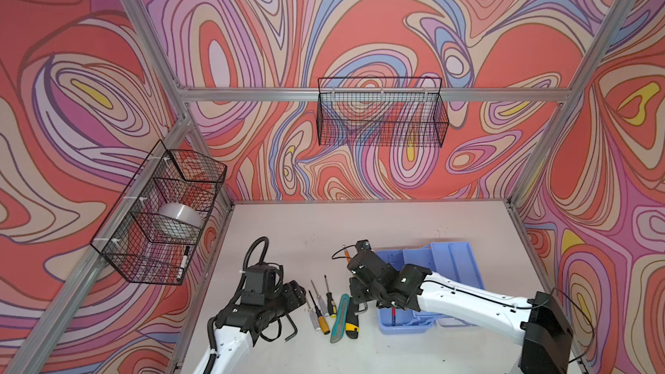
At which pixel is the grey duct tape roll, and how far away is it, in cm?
(184, 213), 75.2 cm
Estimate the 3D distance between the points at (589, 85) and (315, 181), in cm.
94.0
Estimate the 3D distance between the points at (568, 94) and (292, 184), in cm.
98.9
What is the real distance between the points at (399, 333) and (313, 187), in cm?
66.8
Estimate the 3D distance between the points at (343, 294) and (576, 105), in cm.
94.1
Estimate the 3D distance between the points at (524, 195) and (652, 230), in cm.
56.6
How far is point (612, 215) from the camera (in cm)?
79.1
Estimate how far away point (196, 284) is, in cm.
103.0
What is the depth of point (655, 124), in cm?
67.1
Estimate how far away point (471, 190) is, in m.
1.26
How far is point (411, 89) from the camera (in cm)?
93.2
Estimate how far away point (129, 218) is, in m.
0.68
